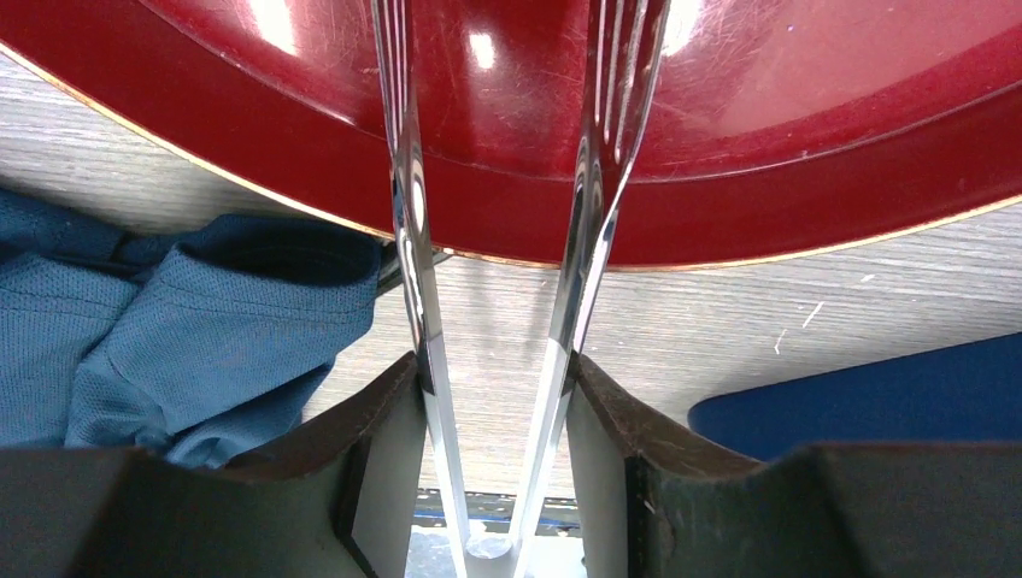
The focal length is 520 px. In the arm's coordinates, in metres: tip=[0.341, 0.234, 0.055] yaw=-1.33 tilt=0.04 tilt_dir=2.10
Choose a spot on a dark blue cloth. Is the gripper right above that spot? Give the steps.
Dark blue cloth: pixel (175, 334)
Going straight down, the gripper lands at: (500, 252)
Error right in the image ≈ -0.105 m
Error up in the image ≈ -0.012 m
Image right, in the arm's axes = (cos(yaw), sin(yaw)) = (cos(-1.33), sin(-1.33)) = (0.238, -0.971)
Image up, in the arm's axes = (-sin(yaw), cos(yaw)) = (0.971, 0.238)
Move = error right × image right + error up × image up = -0.105 × (0.238, -0.971) + (-0.012) × (0.971, 0.238) = (-0.037, 0.099) m
Goal = tip + move = (0.341, 0.234) + (-0.037, 0.099) = (0.304, 0.333) m
Length of the move = √((-0.037)² + 0.099²) = 0.106 m
Lined up (within 0.02 m)? 0.106 ≥ 0.02, so no
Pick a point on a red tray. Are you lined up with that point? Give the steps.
Red tray: pixel (835, 129)
Going straight down, the gripper lands at: (500, 252)
Error right in the image ≈ 0.085 m
Error up in the image ≈ 0.053 m
Image right, in the arm's axes = (cos(yaw), sin(yaw)) = (cos(-1.33), sin(-1.33)) = (0.238, -0.971)
Image up, in the arm's axes = (-sin(yaw), cos(yaw)) = (0.971, 0.238)
Move = error right × image right + error up × image up = 0.085 × (0.238, -0.971) + 0.053 × (0.971, 0.238) = (0.072, -0.070) m
Goal = tip + move = (0.341, 0.234) + (0.072, -0.070) = (0.413, 0.164) m
Length of the move = √(0.072² + (-0.070)²) = 0.100 m
Lined up (within 0.02 m)? 0.100 ≥ 0.02, so no
